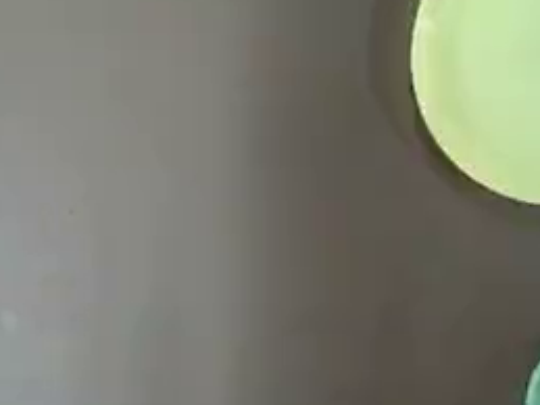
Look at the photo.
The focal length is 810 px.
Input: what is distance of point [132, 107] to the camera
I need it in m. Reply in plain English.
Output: Approximately 0.508 metres.
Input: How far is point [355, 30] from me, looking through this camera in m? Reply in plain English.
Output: Somewhere near 0.521 metres.
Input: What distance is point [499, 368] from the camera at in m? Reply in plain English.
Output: 0.551 metres, roughly.
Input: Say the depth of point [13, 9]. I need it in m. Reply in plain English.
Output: 0.494 metres from the camera.
